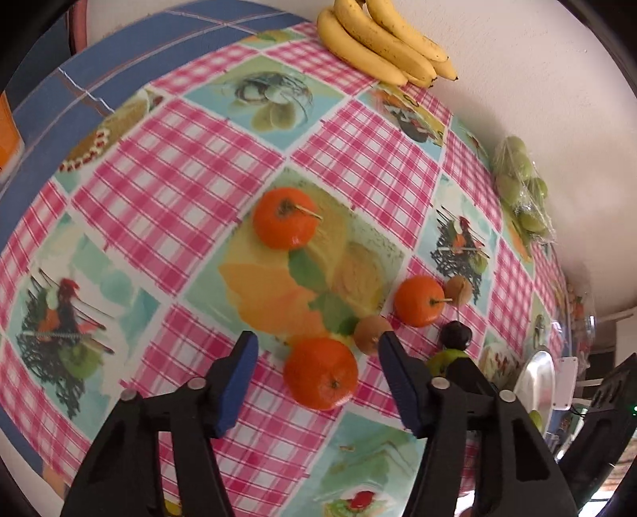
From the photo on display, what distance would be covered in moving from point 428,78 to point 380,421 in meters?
0.380

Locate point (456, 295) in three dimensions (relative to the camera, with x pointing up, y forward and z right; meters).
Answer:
(-0.018, 0.178, 0.114)

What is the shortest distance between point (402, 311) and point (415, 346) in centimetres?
4.0

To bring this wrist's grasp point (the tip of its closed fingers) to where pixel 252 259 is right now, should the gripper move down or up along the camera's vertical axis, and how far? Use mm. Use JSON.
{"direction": "up", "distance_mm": 43}

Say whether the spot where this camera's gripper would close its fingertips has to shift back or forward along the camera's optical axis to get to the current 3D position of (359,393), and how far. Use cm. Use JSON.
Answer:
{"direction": "forward", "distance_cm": 1.9}

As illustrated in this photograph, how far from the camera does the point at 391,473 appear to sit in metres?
0.140

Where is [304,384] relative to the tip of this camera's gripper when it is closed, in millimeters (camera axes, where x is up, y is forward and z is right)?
(-19, -20, -6)

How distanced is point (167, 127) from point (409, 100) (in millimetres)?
304

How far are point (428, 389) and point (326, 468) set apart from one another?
11.2 cm

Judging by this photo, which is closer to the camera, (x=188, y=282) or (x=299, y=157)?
(x=188, y=282)

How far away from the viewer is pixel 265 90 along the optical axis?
0.588 feet

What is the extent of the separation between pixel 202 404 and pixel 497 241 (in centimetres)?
33.5

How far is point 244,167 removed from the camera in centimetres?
15.6

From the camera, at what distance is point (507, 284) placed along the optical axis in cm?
24.1

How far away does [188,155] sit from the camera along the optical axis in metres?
0.143

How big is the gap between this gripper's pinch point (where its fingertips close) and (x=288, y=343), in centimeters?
2.2

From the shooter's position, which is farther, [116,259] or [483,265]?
[483,265]

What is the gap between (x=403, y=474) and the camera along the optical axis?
0.143m

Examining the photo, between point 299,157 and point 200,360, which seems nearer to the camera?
point 200,360

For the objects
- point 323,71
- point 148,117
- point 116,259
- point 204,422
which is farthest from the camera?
point 323,71

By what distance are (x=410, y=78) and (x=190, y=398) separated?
39.2 cm

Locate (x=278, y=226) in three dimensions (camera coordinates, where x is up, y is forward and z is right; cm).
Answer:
(2.5, 12.6, -2.0)

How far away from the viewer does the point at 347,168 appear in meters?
0.187

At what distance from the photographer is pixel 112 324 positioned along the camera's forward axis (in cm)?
10.5

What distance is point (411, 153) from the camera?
8.68 inches

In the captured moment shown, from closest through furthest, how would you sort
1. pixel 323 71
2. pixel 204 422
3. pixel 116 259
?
pixel 204 422
pixel 116 259
pixel 323 71

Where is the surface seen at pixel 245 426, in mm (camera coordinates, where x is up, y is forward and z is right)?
(-91, 120, -42)
